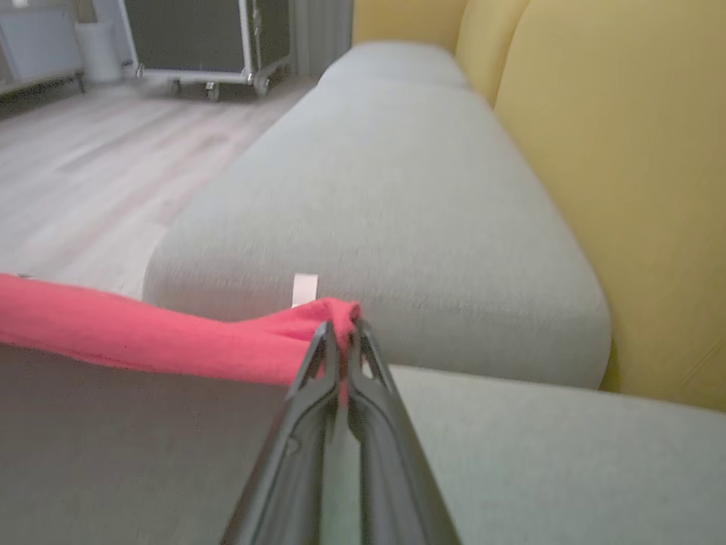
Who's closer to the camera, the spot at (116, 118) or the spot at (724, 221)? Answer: The spot at (724, 221) is closer.
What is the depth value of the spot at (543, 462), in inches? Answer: 9in, roughly.
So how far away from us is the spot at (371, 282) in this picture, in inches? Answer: I'd say 16in.
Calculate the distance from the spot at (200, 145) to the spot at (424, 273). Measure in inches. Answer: About 64in.
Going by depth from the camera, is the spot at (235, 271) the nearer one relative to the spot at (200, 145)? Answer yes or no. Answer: Yes
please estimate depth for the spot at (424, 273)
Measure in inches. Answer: Roughly 16in from the viewpoint.
